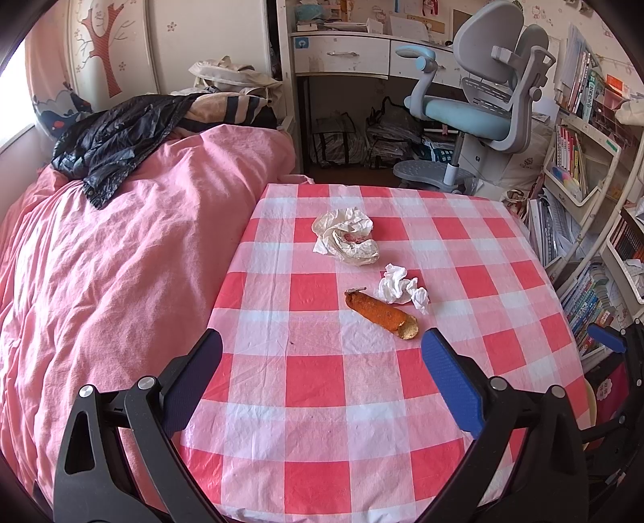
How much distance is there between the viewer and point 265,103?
59.5 cm

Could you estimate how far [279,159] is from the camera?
21.05 inches

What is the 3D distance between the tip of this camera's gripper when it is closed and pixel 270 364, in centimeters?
12.9

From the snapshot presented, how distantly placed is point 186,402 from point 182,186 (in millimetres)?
404

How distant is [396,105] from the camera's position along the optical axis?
127.8 centimetres

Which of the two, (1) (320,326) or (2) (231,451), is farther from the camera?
(1) (320,326)

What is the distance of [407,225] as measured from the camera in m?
0.368

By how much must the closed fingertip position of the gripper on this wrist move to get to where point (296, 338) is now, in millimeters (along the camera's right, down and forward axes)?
(-25, 46, 119)

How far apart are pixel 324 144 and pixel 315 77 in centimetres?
48.8

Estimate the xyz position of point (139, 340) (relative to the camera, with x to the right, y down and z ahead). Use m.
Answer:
(-0.189, 0.082, 0.199)

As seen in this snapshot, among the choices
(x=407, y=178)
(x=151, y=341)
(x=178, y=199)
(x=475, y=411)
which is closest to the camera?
(x=475, y=411)

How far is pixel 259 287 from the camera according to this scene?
29.3 cm

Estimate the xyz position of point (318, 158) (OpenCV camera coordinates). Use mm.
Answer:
(-7, -582, 1319)

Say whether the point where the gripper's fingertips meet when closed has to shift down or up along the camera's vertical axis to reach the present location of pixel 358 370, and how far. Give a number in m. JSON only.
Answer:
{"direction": "down", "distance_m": 0.071}

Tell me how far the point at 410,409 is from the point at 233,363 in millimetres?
180

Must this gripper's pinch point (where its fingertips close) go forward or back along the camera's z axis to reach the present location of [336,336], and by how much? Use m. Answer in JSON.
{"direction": "forward", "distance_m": 0.120}

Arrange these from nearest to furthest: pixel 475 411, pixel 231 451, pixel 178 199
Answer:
pixel 475 411, pixel 231 451, pixel 178 199

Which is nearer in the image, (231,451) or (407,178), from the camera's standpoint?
(231,451)

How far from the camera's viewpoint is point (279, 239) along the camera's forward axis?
1.146ft

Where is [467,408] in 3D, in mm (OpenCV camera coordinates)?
(51, 51, 64)

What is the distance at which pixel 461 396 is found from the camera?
0.070 metres

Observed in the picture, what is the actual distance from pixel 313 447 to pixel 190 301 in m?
0.207

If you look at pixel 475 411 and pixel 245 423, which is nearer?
pixel 475 411

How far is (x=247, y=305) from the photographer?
0.903 feet

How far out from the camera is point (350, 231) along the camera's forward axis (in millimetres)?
328

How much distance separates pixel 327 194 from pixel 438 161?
113.1 centimetres

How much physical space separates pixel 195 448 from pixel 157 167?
0.512 meters
